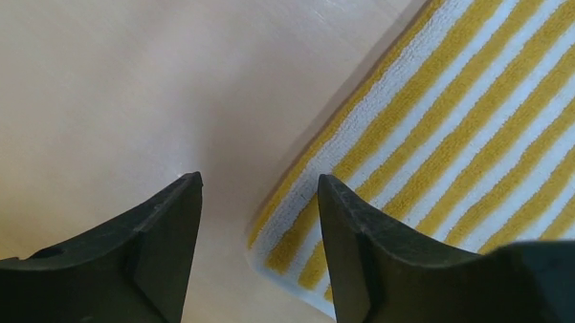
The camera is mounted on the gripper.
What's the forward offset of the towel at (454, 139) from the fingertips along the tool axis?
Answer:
Something like 21 millimetres.
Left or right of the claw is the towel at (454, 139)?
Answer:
Easy: right.
